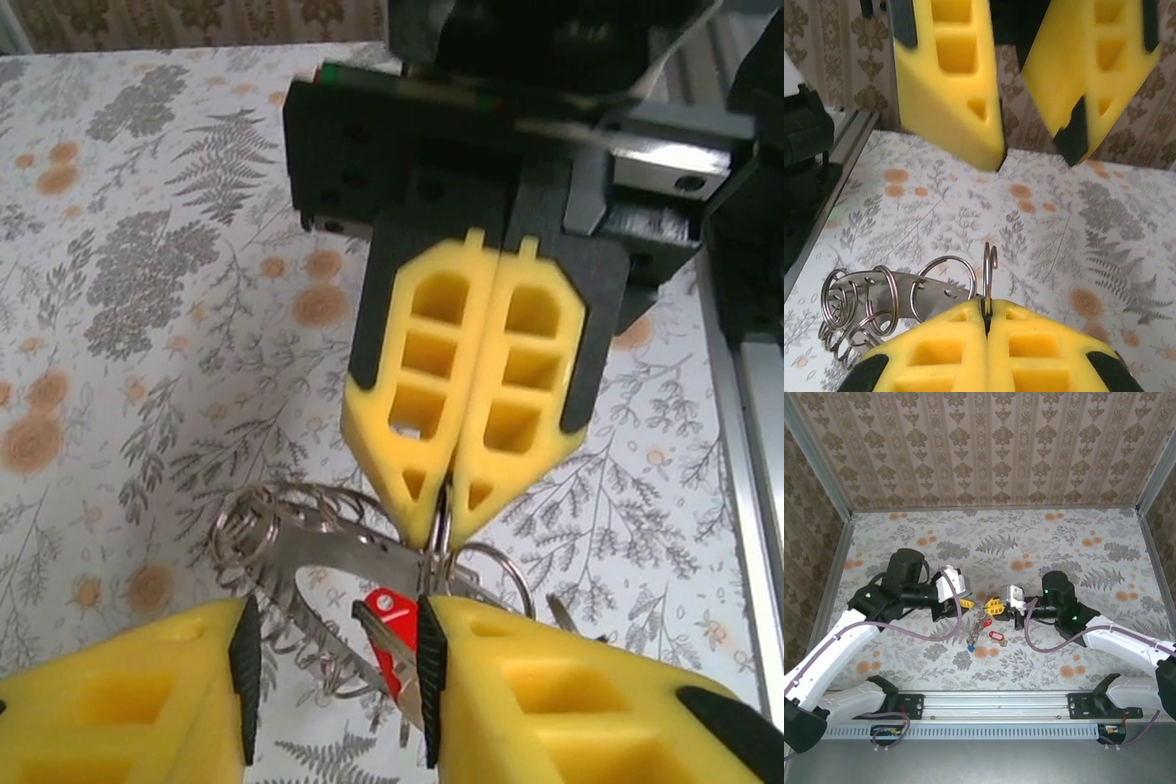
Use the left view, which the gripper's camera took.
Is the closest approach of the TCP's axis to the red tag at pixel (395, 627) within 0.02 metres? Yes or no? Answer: no
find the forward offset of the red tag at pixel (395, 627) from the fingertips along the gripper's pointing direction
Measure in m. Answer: It's 0.04 metres.
